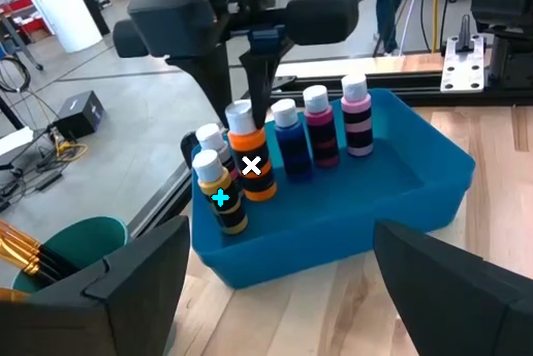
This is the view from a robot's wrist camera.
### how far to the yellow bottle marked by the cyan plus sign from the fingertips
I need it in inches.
The yellow bottle marked by the cyan plus sign is 9.4 inches away.

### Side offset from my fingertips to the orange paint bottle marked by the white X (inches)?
I'd say 0.4 inches left.

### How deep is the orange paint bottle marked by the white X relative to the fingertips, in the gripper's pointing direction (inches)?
Approx. 7.9 inches.

